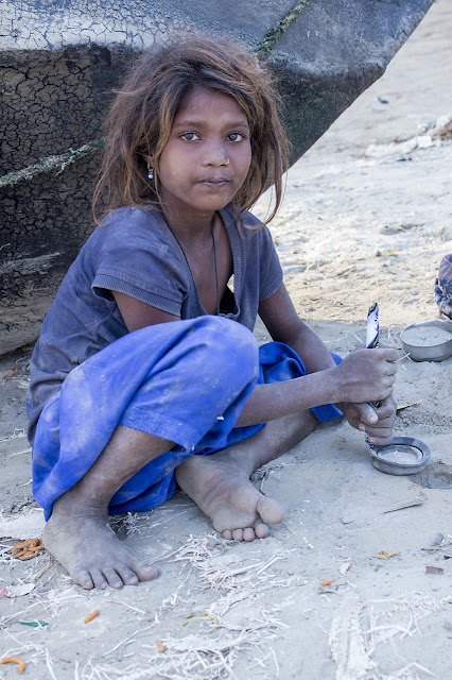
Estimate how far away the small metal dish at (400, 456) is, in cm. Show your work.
Edges: (371, 455), (430, 455)
Physical size ≈ 17.0 cm
Apparent size = 430 - 371 = 59 px
Focal length ≈ 750 px
Depth = focal length * physical size / apparent size = 750 * 17.0 / 59 = 216.1 cm
